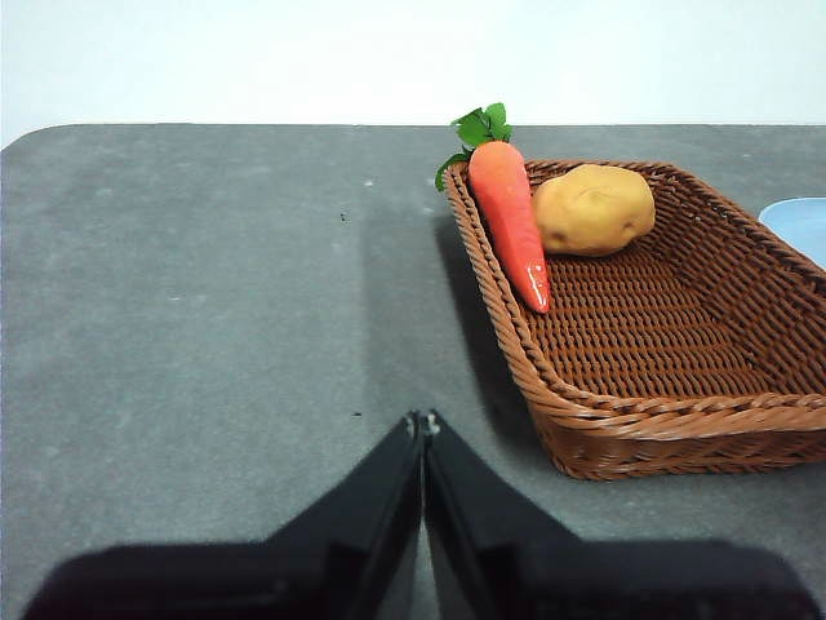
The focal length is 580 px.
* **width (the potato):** 0.09 m
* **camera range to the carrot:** 0.39 m
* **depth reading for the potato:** 0.40 m
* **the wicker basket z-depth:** 0.22 m
